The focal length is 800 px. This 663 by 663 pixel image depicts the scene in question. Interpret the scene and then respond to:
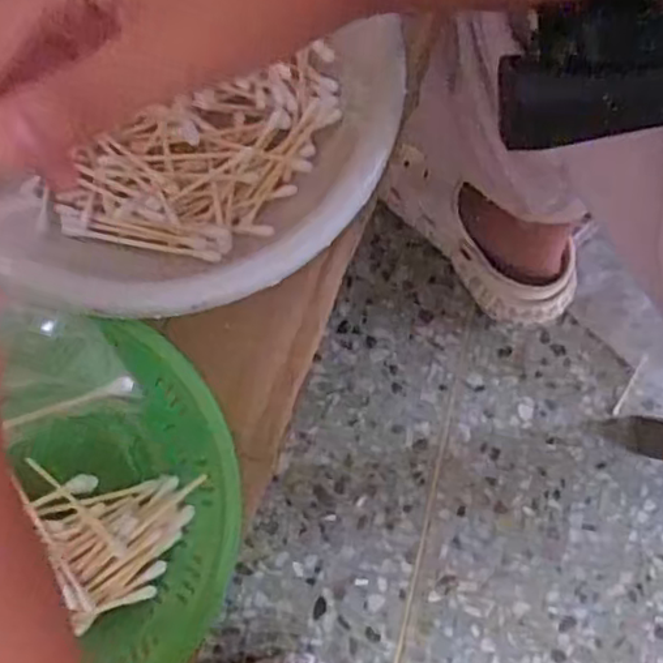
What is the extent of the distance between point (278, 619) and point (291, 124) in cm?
53.4

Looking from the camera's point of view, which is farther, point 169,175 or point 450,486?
point 450,486

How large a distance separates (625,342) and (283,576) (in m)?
0.401

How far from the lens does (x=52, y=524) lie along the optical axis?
12.70 inches

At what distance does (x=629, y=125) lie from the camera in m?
0.266

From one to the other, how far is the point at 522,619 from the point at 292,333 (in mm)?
512

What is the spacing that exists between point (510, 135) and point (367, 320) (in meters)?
0.528

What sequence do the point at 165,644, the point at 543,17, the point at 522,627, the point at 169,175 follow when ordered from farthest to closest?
the point at 522,627 > the point at 169,175 > the point at 165,644 > the point at 543,17

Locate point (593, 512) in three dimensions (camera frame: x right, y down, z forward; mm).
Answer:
(247, 170, 758)

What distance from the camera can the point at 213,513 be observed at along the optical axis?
0.994 feet

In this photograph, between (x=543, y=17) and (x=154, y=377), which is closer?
(x=543, y=17)

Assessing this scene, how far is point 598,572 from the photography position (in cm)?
74.7

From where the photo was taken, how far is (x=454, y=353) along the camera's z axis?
2.601 ft

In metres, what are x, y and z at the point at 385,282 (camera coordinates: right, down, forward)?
(0.055, -0.050, 0.803)

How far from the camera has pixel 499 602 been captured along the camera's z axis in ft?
2.441

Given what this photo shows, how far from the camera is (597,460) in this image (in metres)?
0.766

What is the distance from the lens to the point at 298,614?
74.3 centimetres

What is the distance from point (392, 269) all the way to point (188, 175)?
1.577ft

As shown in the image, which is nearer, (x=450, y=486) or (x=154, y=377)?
(x=154, y=377)

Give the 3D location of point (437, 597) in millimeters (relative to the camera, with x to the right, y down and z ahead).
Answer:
(98, 245, 744)

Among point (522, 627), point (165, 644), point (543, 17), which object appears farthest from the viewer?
point (522, 627)

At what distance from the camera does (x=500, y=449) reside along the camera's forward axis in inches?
30.39

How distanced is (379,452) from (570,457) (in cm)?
18.4
